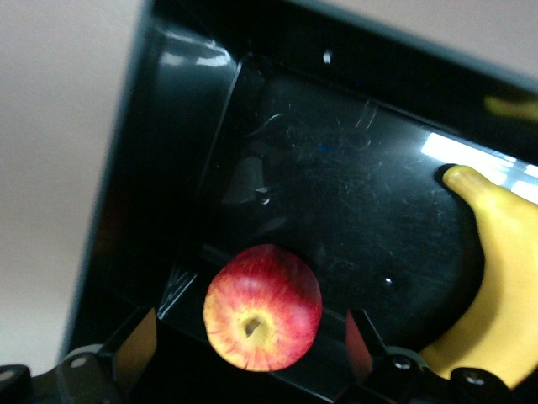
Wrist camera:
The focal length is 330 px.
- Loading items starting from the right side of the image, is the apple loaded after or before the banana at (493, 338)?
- After
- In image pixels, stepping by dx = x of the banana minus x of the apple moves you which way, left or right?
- Right
